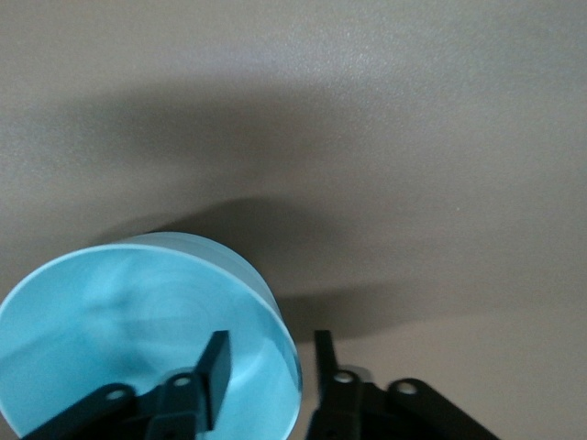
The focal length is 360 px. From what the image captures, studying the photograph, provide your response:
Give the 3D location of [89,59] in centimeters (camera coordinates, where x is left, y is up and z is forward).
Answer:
(8.5, 6.7, 14.5)

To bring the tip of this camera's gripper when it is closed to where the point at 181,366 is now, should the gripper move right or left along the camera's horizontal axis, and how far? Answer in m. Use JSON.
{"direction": "left", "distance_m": 0.050}

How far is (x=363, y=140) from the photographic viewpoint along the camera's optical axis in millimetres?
156

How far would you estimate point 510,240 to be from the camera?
17.1cm

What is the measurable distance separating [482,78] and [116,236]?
17.9 centimetres

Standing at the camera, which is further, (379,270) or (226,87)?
(379,270)

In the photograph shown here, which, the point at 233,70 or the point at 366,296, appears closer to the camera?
the point at 233,70

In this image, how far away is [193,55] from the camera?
14.5 cm

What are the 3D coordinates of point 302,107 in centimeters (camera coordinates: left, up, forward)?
(-0.3, 4.9, 15.2)

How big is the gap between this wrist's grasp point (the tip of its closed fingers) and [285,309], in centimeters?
2.4

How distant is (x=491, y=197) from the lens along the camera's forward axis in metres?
0.164

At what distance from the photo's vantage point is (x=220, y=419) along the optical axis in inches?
6.87

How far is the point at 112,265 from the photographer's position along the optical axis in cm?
16.8

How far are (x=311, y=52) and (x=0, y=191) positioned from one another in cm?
15.3

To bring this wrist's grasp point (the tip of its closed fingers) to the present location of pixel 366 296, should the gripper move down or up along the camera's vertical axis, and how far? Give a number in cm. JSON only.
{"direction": "up", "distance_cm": 2.2}

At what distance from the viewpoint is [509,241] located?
171mm

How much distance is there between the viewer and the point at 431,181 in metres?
0.162

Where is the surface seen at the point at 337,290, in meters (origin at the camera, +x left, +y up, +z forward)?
(-0.021, -0.035, 0.178)

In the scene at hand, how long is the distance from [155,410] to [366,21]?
0.519 ft

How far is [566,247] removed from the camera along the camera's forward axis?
172 millimetres

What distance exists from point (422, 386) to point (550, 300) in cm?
11.8

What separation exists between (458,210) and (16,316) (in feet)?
0.626

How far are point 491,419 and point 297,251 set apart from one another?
0.155 metres

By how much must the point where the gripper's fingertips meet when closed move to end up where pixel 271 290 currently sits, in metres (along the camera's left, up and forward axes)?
(0.001, 0.025, 0.014)
